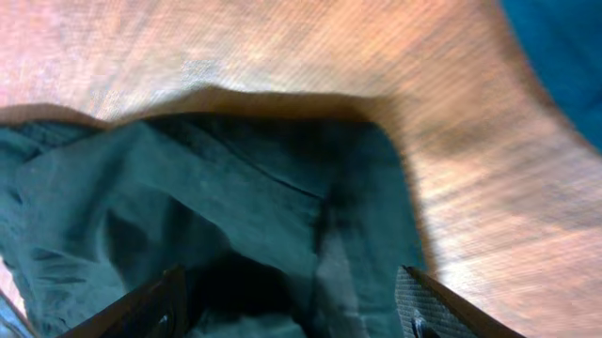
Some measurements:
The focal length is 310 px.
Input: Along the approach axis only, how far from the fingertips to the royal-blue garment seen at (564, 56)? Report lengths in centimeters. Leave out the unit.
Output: 2.0
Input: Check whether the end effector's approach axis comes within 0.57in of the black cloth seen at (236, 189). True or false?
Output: False
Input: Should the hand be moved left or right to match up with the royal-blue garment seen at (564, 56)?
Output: right
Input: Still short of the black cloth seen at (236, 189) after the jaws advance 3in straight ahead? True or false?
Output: False
